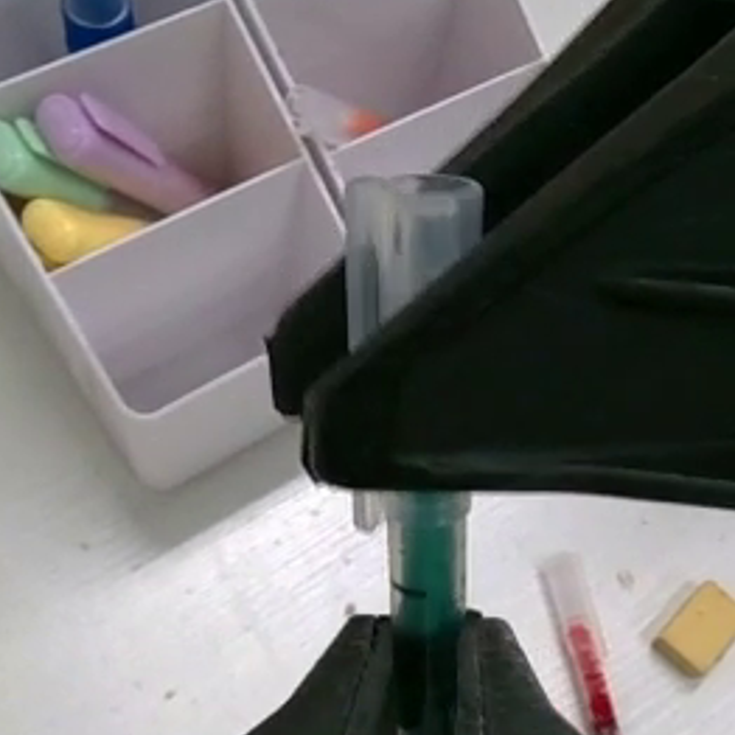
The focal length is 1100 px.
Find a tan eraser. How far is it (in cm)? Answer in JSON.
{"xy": [705, 626], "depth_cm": 41.9}
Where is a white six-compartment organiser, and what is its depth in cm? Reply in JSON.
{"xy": [405, 26], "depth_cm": 40.8}
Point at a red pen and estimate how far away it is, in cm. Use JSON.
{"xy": [568, 593], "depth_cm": 42.2}
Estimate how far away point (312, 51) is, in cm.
38.7
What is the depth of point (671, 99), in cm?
11.0
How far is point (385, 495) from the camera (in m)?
0.128
